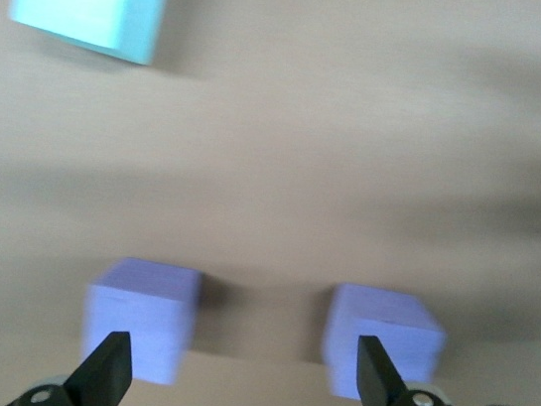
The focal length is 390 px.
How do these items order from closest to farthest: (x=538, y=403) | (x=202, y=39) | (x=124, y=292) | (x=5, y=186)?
1. (x=124, y=292)
2. (x=202, y=39)
3. (x=5, y=186)
4. (x=538, y=403)

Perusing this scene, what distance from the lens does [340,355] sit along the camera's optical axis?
258 millimetres

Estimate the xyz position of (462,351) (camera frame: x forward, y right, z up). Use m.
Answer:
(0.309, 0.156, -0.121)

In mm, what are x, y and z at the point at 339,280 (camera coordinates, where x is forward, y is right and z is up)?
(301, 54, -61)

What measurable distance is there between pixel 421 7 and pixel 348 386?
263 mm

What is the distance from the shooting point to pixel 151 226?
11.66 inches

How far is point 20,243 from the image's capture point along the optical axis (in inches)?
11.82

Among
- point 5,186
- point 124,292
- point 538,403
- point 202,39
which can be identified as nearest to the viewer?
point 124,292

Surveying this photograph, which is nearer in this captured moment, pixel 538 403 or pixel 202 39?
pixel 202 39

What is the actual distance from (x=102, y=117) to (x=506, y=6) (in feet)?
0.966

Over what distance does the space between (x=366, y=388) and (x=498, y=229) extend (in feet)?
0.708

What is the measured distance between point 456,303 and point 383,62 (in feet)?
0.634

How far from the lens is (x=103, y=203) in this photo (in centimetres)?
29.4

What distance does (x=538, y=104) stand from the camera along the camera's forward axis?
0.274m

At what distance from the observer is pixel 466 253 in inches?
11.62

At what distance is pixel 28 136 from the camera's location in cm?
28.6

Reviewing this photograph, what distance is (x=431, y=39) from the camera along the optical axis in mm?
268

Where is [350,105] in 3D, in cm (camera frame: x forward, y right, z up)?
(27.8, 5.8, 7.0)

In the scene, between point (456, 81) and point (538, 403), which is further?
point (538, 403)

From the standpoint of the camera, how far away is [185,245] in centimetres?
29.8

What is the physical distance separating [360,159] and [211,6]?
0.493 feet

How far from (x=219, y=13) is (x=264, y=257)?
17.9 centimetres
